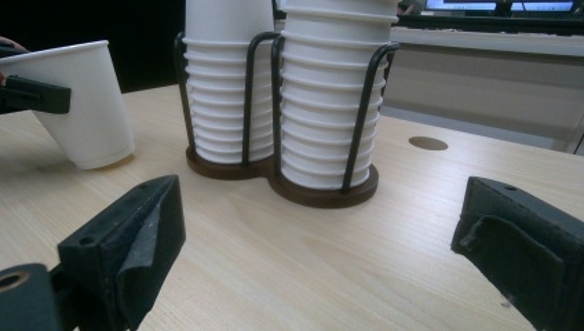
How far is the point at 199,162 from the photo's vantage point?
29.6 cm

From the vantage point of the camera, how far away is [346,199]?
0.248 metres

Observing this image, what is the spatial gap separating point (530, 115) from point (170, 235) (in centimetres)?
174.9

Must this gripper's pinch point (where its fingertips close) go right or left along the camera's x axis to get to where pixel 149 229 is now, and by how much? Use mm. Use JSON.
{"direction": "left", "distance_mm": 42}

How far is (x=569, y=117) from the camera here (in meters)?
1.307

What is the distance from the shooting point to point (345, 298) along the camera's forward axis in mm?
169

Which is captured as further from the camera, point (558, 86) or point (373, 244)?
point (558, 86)

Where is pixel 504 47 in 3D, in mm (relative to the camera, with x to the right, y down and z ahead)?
(928, -513, 1293)

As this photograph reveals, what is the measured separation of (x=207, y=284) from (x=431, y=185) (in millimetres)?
222

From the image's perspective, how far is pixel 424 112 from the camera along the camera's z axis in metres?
1.644

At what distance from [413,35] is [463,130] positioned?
53.2 cm

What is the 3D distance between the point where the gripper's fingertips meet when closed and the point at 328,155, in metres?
0.127

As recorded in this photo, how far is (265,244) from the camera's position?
20.8cm

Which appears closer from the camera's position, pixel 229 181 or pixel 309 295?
pixel 309 295

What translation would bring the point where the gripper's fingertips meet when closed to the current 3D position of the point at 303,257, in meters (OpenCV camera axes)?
(-0.001, 0.054, 0.086)

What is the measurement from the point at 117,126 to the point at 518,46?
1.570m

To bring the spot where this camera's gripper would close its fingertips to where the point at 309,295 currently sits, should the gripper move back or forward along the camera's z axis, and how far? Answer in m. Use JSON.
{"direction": "forward", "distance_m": 0.058}

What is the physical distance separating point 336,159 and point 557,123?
1.607 m

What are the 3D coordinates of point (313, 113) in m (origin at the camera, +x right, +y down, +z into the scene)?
(0.016, -0.039, 0.225)

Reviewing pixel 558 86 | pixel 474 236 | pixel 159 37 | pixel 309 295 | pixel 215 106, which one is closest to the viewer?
pixel 474 236

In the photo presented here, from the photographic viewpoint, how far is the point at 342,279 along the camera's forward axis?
0.597ft

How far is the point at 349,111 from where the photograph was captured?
22.2cm

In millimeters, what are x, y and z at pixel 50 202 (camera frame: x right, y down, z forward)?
(-200, 30, 246)

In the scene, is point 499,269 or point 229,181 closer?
point 499,269

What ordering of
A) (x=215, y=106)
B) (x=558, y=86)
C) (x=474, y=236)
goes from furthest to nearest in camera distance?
(x=558, y=86) → (x=215, y=106) → (x=474, y=236)

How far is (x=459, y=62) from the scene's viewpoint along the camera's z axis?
146.2 cm

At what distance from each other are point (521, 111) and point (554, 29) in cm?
58.7
